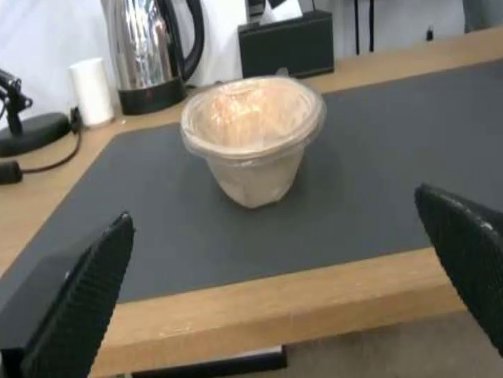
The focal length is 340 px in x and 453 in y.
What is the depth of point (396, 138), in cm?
41.5
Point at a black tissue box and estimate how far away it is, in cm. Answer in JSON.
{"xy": [296, 45], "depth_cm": 71.7}
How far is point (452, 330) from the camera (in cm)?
122.9
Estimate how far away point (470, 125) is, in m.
0.410
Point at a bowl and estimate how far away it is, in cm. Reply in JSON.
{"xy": [251, 126], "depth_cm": 43.4}
